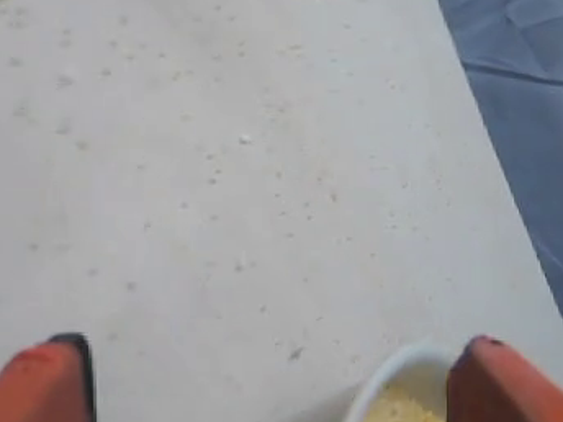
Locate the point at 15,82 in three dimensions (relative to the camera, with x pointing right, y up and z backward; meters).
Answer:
(-0.056, 0.027, -0.168)

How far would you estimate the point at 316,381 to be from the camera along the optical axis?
25.0 cm

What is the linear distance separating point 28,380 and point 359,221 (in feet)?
0.66

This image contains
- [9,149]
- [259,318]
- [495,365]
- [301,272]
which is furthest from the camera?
[301,272]

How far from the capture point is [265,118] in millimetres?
249

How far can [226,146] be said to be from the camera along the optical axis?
229mm

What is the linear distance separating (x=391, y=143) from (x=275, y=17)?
0.286 ft

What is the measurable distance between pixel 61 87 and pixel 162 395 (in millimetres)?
75

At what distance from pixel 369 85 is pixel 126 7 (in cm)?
13.7

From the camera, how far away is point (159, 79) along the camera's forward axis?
0.21 m

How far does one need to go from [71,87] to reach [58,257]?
0.128 feet

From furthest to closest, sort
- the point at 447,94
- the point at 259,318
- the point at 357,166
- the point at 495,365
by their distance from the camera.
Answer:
1. the point at 447,94
2. the point at 357,166
3. the point at 259,318
4. the point at 495,365

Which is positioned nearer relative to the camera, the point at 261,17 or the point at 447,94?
the point at 261,17

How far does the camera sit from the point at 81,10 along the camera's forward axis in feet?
0.61

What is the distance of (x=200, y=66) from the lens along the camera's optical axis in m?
0.22

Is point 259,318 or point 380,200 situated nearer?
point 259,318

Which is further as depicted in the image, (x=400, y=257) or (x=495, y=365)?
(x=400, y=257)

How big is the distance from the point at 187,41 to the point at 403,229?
0.14m

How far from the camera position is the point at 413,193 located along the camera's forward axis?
0.34 m

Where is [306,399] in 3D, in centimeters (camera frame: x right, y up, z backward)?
(0.8, -5.6, -24.4)

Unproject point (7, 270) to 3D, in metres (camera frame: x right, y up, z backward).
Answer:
(-0.054, -0.012, -0.159)

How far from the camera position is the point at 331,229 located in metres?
0.27

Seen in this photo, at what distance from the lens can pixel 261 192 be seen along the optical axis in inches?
9.45
